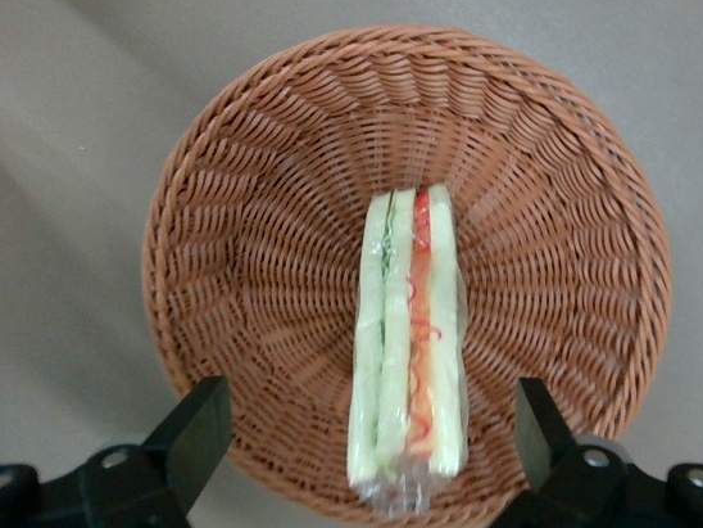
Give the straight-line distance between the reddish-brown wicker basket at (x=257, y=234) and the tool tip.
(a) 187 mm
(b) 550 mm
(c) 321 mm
a
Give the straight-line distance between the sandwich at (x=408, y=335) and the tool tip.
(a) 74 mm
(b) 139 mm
a
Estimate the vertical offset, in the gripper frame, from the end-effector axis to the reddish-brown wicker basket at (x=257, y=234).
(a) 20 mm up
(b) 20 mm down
a
